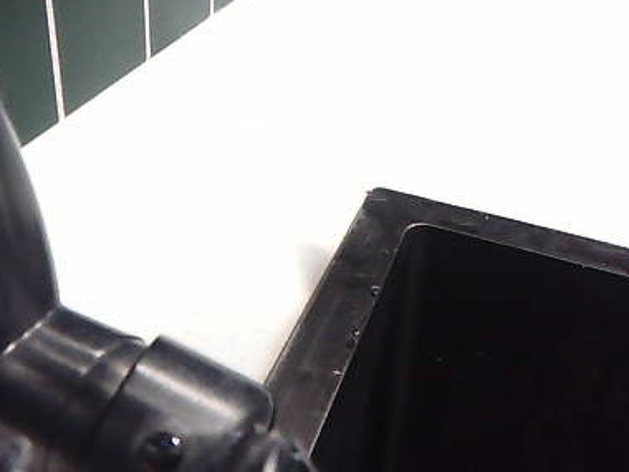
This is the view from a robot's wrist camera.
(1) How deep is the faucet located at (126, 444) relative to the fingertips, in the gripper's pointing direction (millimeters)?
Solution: 38
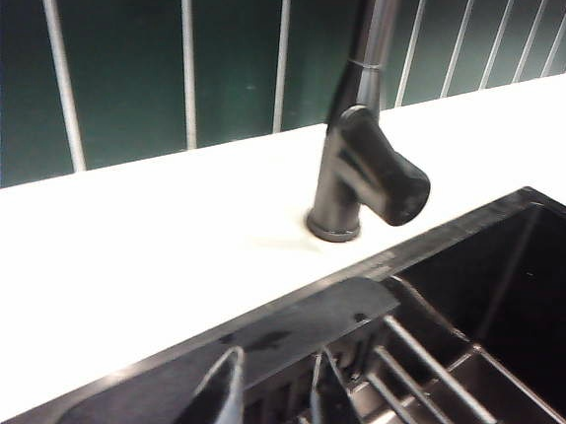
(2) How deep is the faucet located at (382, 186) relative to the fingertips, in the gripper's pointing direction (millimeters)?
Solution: 178
